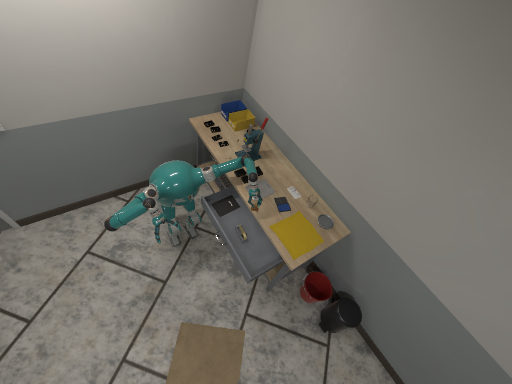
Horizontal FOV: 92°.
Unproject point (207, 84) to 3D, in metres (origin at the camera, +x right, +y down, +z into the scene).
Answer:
(-0.476, -1.056, 2.410)

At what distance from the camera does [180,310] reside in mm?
2283

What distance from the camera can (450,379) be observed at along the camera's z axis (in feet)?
5.798

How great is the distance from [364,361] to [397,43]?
8.568 ft

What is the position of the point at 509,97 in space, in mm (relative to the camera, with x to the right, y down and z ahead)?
(1074, -400, 1040)

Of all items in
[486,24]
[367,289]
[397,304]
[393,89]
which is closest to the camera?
[486,24]

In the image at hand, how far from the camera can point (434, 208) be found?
4.763 ft

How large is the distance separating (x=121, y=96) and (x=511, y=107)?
2.465 metres

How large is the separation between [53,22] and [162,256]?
2016mm

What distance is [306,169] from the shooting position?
2293 mm

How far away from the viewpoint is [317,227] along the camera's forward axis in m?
2.029

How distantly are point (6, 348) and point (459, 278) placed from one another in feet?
10.705

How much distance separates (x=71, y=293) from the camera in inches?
86.69

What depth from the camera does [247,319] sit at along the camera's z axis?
7.689 ft

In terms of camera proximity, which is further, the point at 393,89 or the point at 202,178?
the point at 202,178

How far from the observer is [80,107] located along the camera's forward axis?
193.9cm

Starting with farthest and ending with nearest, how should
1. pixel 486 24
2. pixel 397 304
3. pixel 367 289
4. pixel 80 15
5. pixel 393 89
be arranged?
pixel 367 289
pixel 397 304
pixel 80 15
pixel 393 89
pixel 486 24

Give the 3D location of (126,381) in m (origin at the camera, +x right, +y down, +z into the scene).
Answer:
(-1.015, 1.485, 1.924)

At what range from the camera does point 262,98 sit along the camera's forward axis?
97.76 inches

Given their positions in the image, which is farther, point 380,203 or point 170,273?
point 170,273

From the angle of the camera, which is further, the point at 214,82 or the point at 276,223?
the point at 214,82

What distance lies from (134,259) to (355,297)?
2201mm

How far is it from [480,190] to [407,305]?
106.9 cm
